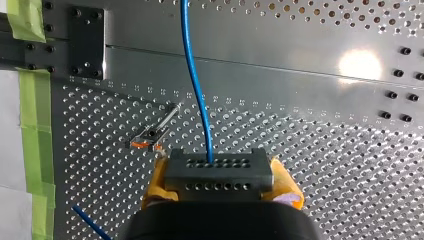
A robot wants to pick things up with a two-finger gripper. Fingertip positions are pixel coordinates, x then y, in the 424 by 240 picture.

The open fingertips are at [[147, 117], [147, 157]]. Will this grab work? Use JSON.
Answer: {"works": true}

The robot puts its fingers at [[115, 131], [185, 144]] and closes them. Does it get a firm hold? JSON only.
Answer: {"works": true}

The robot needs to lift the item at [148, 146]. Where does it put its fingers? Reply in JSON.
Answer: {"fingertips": [[149, 118], [150, 157]]}

